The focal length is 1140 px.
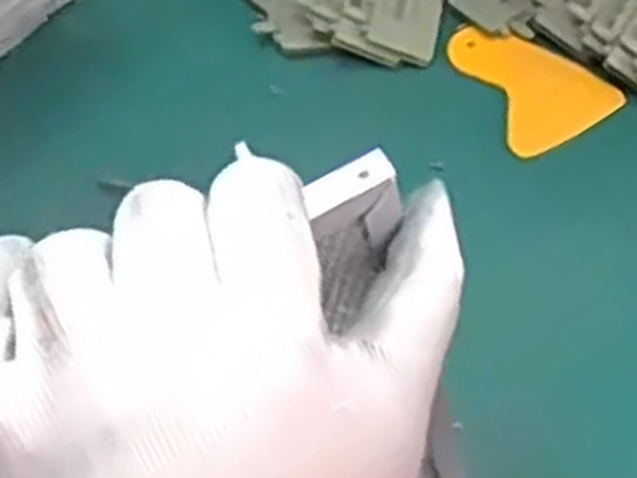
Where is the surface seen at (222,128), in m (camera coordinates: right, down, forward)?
(-0.052, -0.062, 0.649)

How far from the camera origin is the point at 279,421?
28.4 centimetres

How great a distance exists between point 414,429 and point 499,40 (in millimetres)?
384

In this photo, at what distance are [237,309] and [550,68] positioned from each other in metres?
0.395

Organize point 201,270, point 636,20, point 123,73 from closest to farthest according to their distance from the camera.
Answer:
point 201,270
point 636,20
point 123,73

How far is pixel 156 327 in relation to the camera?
0.921 ft

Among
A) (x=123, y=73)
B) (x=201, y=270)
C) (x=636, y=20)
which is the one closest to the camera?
(x=201, y=270)

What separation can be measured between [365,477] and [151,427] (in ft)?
0.184

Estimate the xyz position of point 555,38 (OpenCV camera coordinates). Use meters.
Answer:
(0.135, -0.115, 0.635)

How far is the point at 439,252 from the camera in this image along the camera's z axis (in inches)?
12.69

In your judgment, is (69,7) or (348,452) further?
(69,7)

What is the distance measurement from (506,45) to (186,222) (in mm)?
399

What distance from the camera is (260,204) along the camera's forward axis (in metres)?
0.286

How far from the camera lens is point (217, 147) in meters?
0.648

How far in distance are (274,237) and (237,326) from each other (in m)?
0.023

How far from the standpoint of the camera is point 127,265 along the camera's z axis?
11.23 inches

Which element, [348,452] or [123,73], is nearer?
[348,452]

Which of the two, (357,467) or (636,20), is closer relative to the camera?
(357,467)

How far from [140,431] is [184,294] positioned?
1.31 inches

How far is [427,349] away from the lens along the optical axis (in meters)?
0.316

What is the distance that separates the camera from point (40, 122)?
693mm

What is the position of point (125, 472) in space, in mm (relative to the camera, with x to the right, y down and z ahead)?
(-44, 55, 284)

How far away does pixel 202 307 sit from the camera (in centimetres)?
28.2
